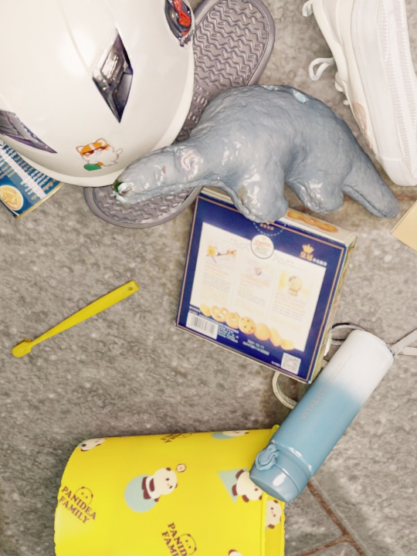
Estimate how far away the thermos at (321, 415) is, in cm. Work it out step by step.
Opposite edges: (379, 338), (264, 492)
Physical size across the line of sight ≈ 21.8 cm
Apparent size = √((379 - 264)² + (492 - 338)²) = 192 px
Focal length ≈ 710 px
Depth = focal length · physical size / apparent size = 710 · 21.8 / 192 = 80.6 cm
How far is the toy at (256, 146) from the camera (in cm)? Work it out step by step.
Opposite edges: (114, 193), (394, 195)
Physical size across the line of sight ≈ 27.1 cm
Apparent size = √((394 - 114)² + (195 - 193)²) = 280 px
Depth = focal length · physical size / apparent size = 710 · 27.1 / 280 = 68.7 cm
